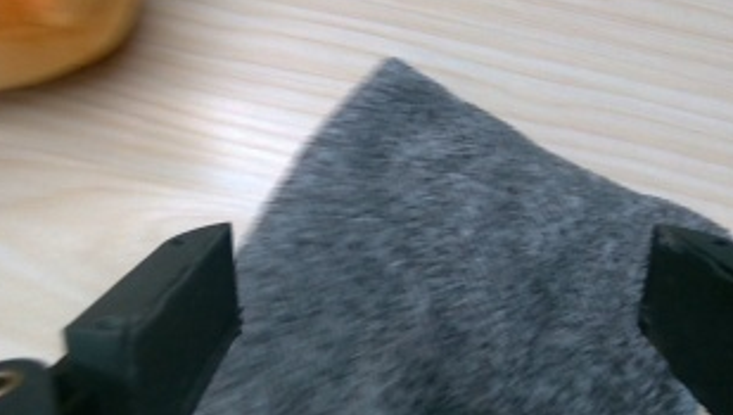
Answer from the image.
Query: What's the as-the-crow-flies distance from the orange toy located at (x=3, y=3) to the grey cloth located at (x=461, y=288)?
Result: 0.166 metres
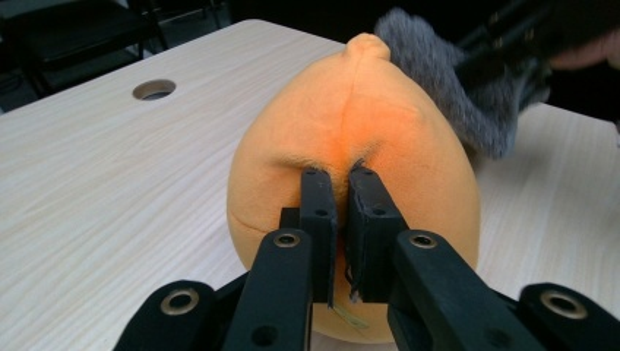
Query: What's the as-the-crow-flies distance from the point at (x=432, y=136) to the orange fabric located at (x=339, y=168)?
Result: 0.035 metres
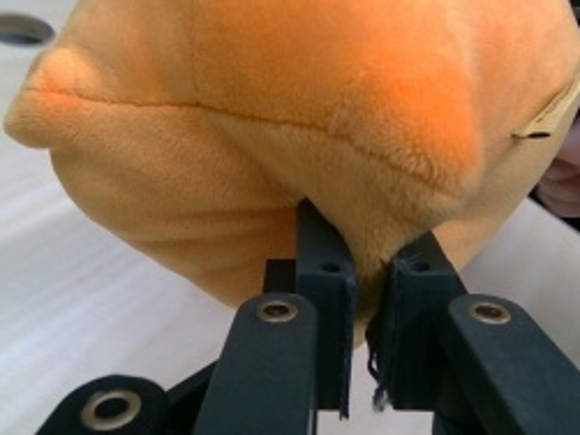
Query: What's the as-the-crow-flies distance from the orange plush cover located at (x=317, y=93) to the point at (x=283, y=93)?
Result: 0.006 metres
